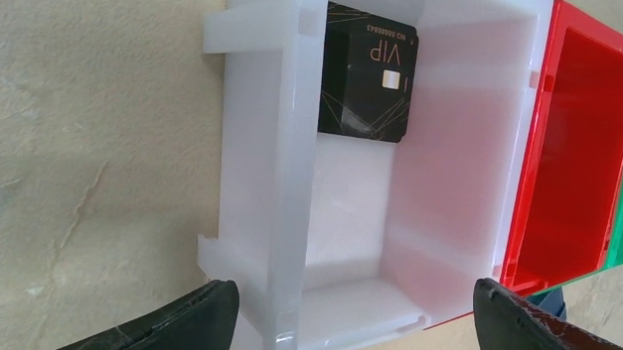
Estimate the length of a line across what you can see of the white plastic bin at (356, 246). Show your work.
Actual span ≈ 13.0 cm
Opposite edges: (221, 175), (516, 183)
Span in the image = √((516 - 221)² + (183 - 175)²) = 295 px
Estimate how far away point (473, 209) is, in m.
0.204
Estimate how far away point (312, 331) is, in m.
0.191
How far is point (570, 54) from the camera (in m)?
0.223
